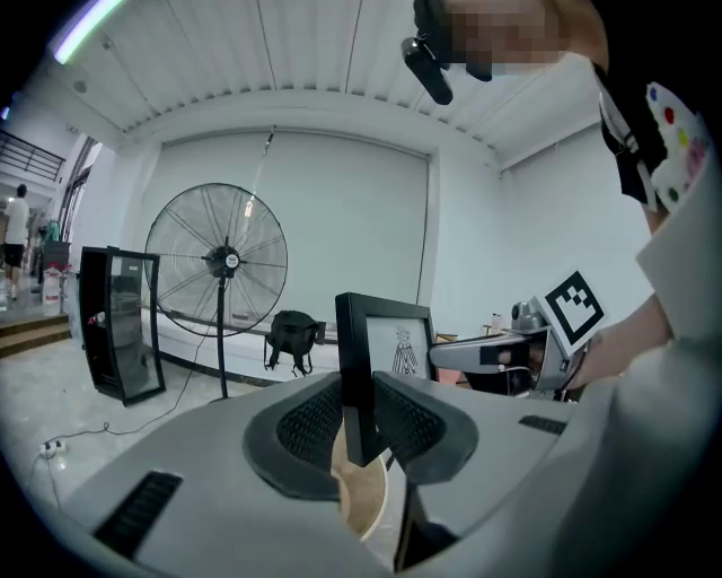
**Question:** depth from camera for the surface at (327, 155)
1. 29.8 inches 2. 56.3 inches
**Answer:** 2. 56.3 inches

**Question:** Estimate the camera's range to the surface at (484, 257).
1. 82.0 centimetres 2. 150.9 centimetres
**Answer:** 2. 150.9 centimetres

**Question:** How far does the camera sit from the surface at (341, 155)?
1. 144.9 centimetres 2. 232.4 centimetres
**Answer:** 1. 144.9 centimetres

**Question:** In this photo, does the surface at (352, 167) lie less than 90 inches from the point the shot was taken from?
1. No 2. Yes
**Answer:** 2. Yes

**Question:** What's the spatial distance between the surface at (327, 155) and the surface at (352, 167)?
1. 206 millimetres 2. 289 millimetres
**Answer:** 2. 289 millimetres

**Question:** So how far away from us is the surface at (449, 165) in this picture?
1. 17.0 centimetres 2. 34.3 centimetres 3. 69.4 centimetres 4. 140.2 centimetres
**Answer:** 4. 140.2 centimetres

